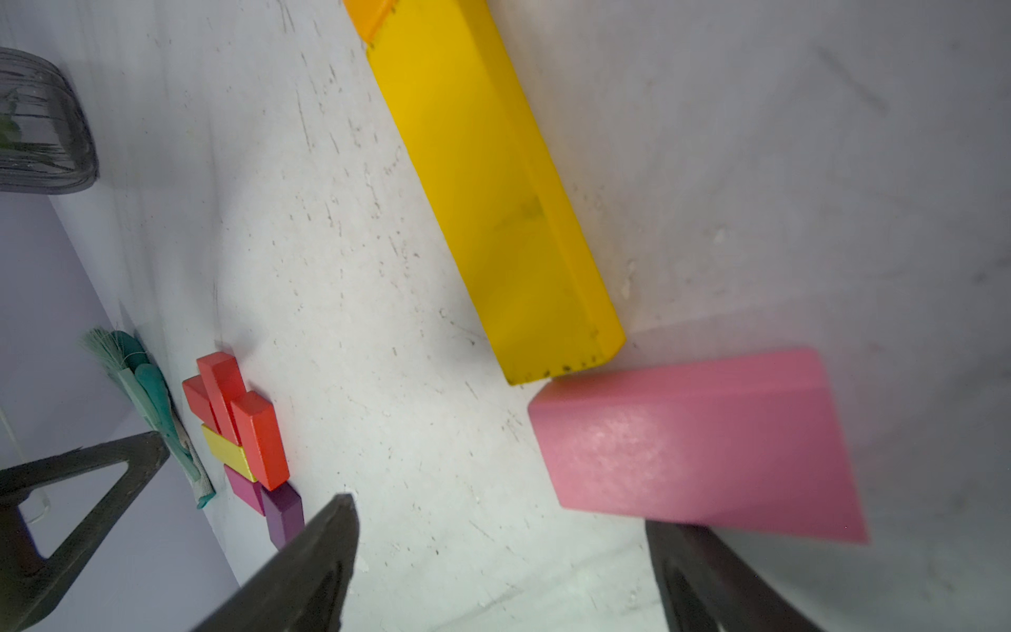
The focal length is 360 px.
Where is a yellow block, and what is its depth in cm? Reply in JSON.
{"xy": [447, 80], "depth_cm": 8.0}
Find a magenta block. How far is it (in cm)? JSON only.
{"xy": [711, 444], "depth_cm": 7.0}
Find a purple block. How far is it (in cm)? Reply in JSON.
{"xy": [282, 501], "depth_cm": 25.1}
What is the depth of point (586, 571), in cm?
11.9
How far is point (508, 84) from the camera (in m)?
0.079
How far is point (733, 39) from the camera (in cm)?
6.3
